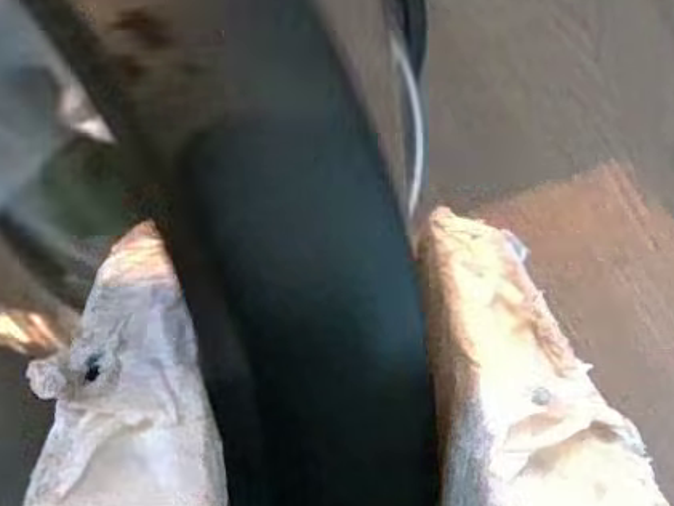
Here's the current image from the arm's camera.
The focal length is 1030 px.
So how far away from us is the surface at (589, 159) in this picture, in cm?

Approximately 73 centimetres.

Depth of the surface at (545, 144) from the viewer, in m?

Around 0.73 metres.

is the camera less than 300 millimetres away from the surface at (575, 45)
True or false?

False.

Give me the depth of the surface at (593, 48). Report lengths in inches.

It's 28 inches away.

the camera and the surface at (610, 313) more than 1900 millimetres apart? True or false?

False.

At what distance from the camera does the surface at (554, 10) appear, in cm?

I'd estimate 70 centimetres.

